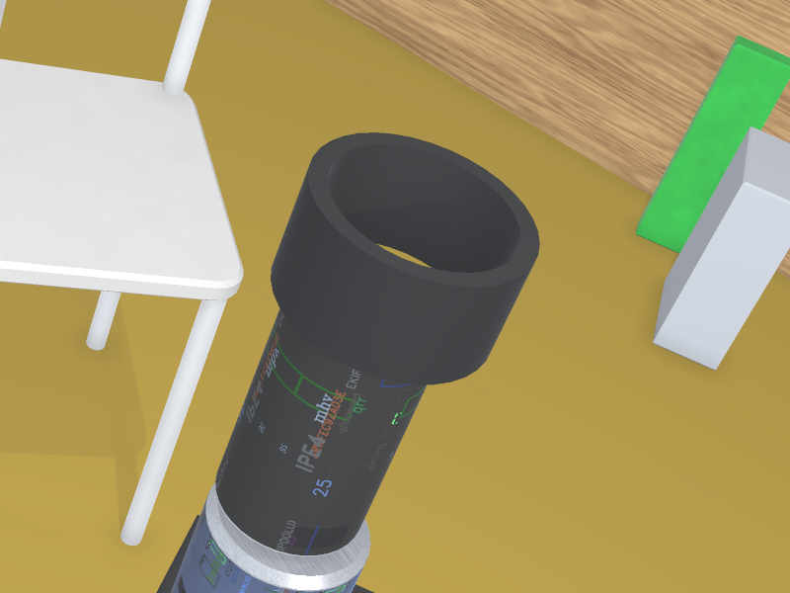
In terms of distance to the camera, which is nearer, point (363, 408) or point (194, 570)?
point (363, 408)

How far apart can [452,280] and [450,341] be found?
28 millimetres

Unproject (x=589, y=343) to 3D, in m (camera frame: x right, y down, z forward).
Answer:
(0.340, 0.082, 2.892)

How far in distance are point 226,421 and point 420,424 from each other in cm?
32.0

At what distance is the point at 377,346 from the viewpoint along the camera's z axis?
0.60 m

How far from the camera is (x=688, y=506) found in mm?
2635

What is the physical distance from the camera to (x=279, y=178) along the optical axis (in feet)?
9.73

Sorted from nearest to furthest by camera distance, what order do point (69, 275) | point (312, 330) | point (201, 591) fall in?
point (312, 330), point (201, 591), point (69, 275)

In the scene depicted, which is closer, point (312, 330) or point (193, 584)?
point (312, 330)

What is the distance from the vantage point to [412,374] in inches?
23.80

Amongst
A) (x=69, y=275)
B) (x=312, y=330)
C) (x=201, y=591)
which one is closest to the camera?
(x=312, y=330)

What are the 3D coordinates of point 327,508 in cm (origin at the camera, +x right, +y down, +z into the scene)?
(-2.7, 8.6, 67.2)

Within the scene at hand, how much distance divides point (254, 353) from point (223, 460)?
6.153ft

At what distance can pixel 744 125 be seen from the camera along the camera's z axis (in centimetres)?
305.2

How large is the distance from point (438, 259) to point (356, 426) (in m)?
0.08

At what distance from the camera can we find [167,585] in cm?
89.7

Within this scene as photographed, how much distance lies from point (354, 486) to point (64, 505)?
1.59 m

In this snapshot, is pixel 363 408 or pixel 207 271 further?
pixel 207 271

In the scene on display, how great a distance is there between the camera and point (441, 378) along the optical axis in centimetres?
61.2

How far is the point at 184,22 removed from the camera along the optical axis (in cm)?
212.5

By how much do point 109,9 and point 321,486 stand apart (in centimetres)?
268.6

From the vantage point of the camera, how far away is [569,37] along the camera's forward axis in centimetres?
331.2

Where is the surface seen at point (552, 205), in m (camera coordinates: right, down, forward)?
(0.306, -0.178, 3.212)
